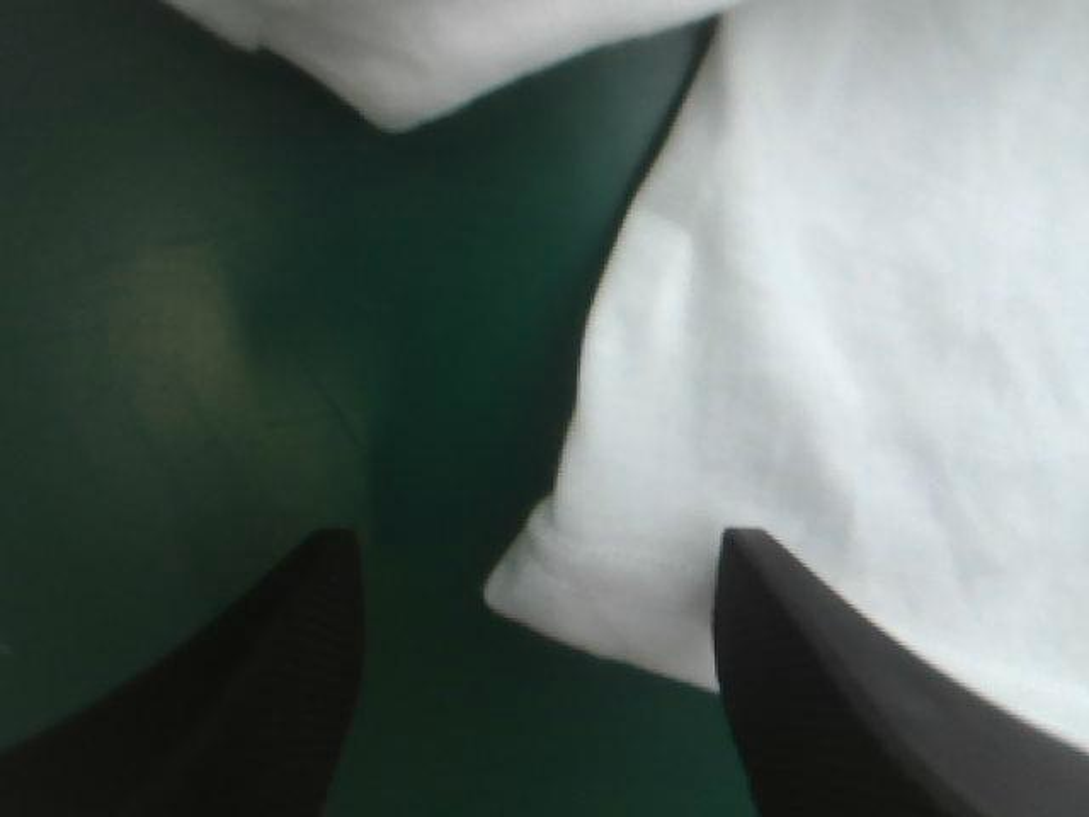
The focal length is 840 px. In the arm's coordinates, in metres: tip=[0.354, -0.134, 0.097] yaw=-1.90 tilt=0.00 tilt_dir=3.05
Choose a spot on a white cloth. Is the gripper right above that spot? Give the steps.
White cloth: at (838, 348)
Where the gripper would land: (546, 525)
Gap right in the picture: about 0.044 m
Gap up in the picture: about 0.028 m
Picture right, in the arm's axes = (cos(yaw), sin(yaw)) = (cos(-1.90), sin(-1.90)) = (-0.323, -0.946)
Picture up, in the arm's axes = (-sin(yaw), cos(yaw)) = (0.946, -0.323)
Move = gap right * picture right + gap up * picture up = 0.044 * (-0.323, -0.946) + 0.028 * (0.946, -0.323) = (0.012, -0.051) m
Goal = tip + move = (0.354, -0.134) + (0.012, -0.051) = (0.366, -0.185) m
Length of the move = sqrt(0.012^2 + (-0.051)^2) = 0.052 m
Lined up (within 0.02 m)? 0.052 >= 0.02, so no
